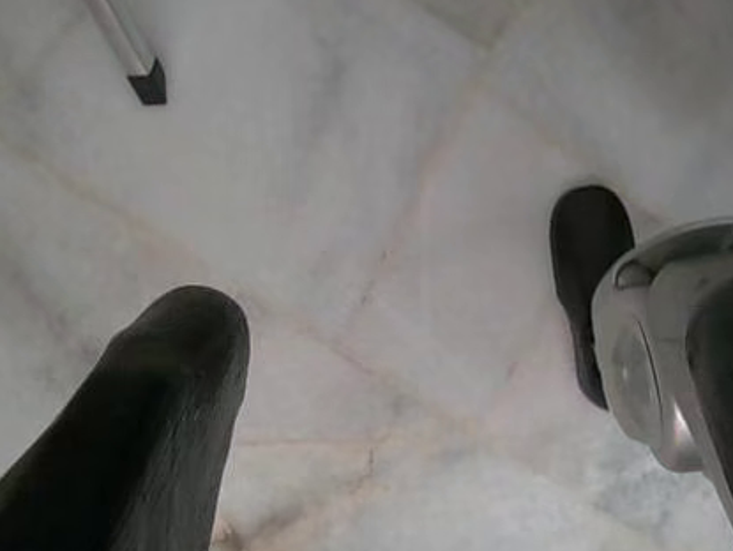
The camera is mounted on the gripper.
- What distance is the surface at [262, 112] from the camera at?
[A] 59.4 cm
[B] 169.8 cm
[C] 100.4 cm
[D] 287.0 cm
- A
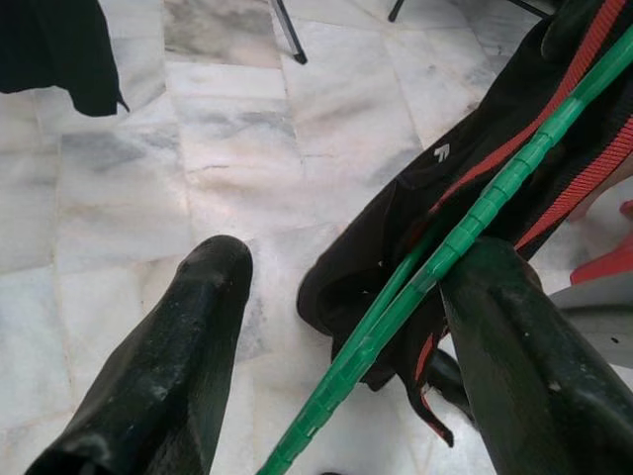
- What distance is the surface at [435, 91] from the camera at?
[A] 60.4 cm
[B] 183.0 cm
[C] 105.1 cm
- C
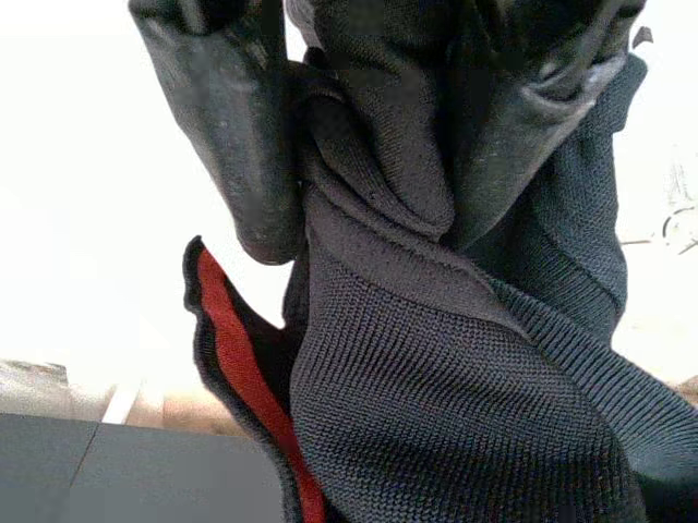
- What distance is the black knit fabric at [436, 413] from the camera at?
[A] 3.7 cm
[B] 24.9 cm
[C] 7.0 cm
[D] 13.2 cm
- C
